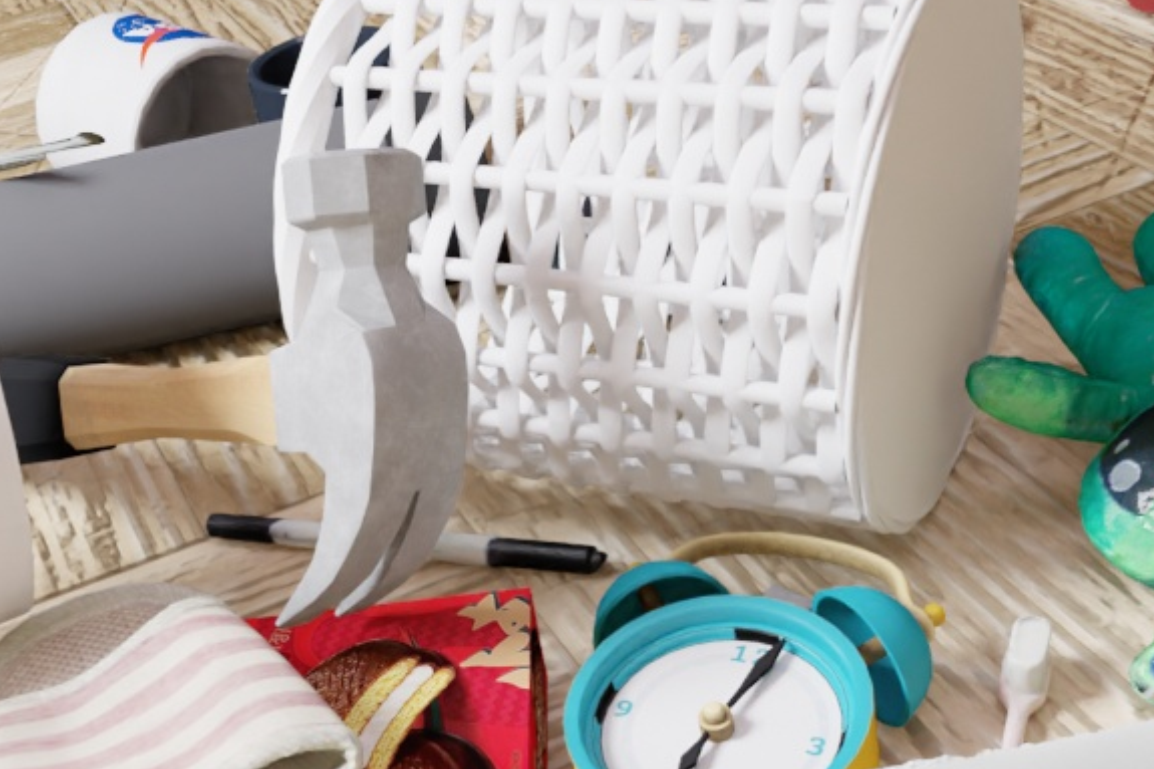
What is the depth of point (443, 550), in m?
0.632
